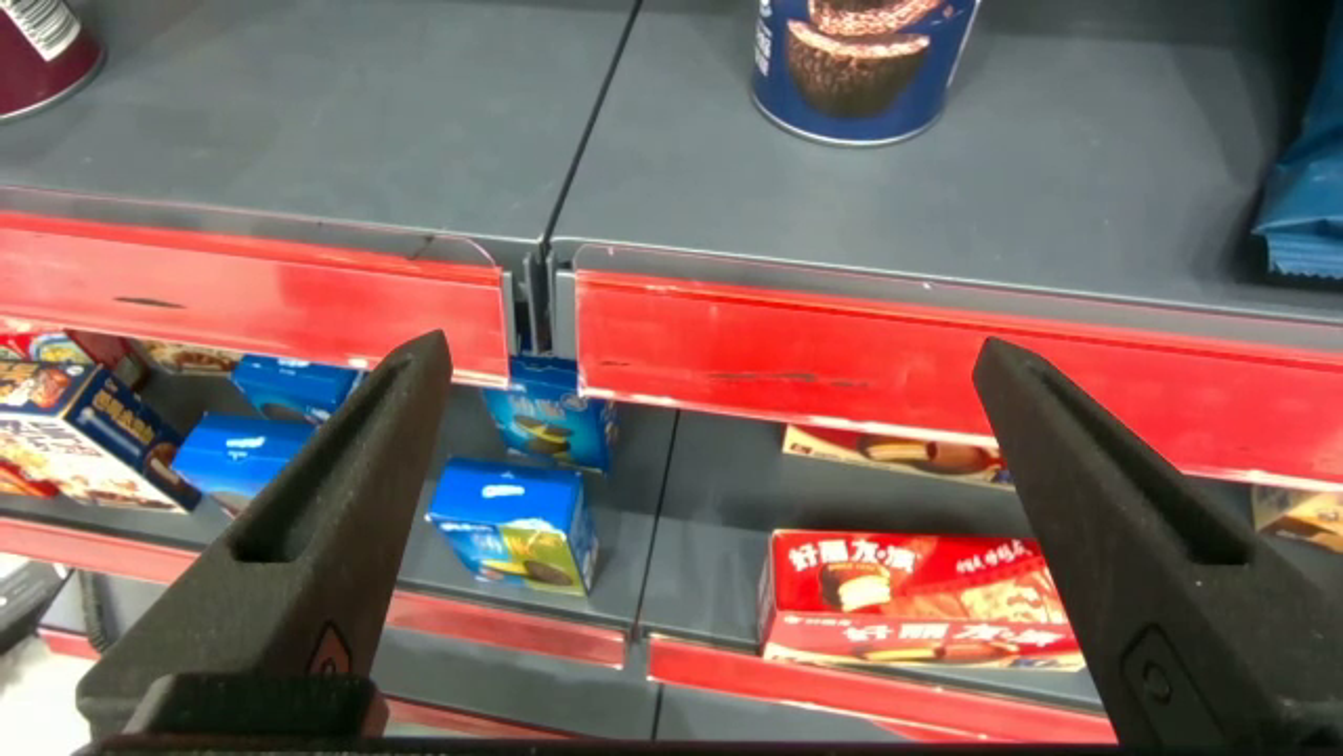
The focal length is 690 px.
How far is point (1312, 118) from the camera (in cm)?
18.6
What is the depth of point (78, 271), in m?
0.23
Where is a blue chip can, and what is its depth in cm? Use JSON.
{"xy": [855, 55], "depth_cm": 19.9}
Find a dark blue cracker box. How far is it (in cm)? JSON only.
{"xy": [510, 515], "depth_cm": 47.8}
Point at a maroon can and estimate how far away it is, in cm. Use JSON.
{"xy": [49, 45], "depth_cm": 24.8}
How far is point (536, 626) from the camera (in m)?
0.56
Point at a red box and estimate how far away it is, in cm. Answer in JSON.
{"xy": [884, 599], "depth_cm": 45.0}
